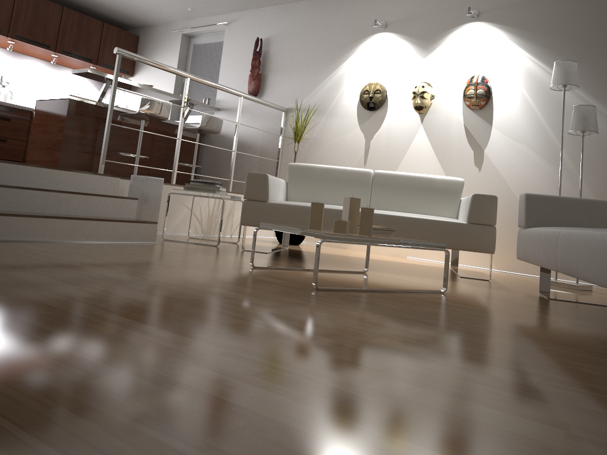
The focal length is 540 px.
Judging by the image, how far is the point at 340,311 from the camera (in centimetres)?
198

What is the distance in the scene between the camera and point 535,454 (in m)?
0.92

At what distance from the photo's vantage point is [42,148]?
5521mm

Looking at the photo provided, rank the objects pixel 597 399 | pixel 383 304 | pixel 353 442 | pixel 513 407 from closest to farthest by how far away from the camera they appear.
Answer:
pixel 353 442, pixel 513 407, pixel 597 399, pixel 383 304

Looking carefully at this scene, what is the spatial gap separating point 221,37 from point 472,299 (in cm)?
555

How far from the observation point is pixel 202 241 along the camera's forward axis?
4.49 metres

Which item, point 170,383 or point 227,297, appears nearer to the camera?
point 170,383

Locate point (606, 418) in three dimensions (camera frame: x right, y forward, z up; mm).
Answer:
(594, 1130, -368)

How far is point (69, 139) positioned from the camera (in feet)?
17.7

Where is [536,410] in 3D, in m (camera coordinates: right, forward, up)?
(0.46, 1.13, -0.35)

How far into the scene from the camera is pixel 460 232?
12.1ft

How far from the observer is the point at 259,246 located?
469 centimetres

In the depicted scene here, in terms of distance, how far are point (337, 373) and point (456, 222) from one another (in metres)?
2.67

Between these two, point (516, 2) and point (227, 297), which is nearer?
point (227, 297)

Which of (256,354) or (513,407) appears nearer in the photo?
(513,407)

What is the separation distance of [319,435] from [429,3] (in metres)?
5.13

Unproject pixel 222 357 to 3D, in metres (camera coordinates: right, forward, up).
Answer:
(-0.18, 1.25, -0.28)

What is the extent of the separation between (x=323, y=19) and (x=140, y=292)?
480 cm

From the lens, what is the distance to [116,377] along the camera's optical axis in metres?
1.05

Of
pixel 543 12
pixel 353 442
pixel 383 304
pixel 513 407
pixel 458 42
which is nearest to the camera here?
pixel 353 442

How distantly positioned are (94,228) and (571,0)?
13.9 feet

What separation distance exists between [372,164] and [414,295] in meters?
3.03

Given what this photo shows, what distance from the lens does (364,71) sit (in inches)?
220
